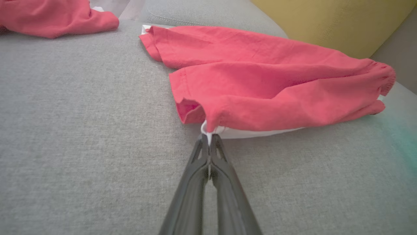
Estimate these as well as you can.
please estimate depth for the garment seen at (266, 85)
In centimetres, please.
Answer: I'd say 17.9cm.
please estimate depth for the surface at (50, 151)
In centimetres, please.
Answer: I'd say 11.2cm.
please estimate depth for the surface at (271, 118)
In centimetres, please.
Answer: I'd say 13.0cm.
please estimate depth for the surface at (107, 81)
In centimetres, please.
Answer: I'd say 16.6cm.
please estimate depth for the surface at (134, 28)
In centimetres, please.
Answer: I'd say 27.6cm.
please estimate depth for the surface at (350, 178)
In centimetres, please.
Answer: I'd say 15.5cm.
